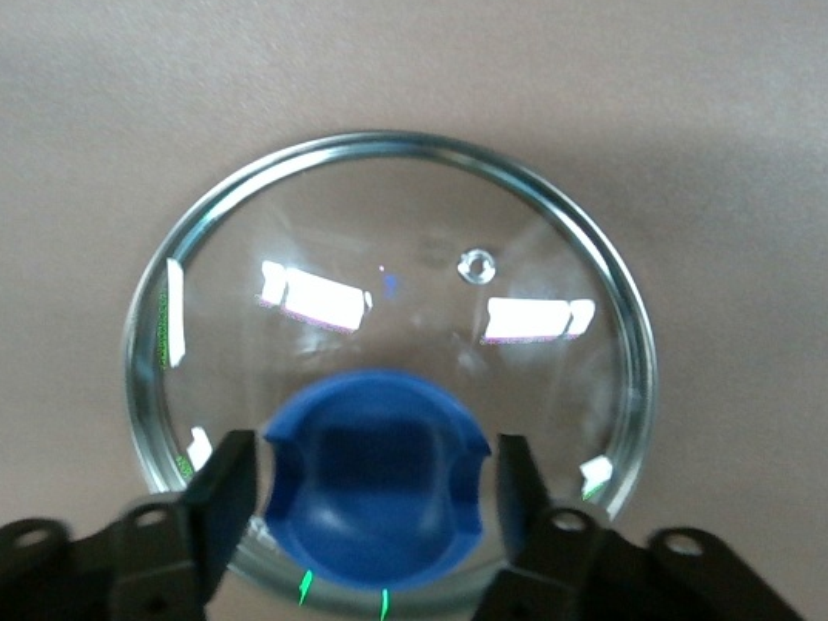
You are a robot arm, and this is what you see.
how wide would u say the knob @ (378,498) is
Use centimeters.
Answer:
about 5.2 centimeters
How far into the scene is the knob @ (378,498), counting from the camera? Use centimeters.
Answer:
about 15.2 centimeters
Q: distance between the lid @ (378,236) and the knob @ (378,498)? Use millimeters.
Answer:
about 79 millimeters
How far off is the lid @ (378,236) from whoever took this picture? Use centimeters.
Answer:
about 19.1 centimeters
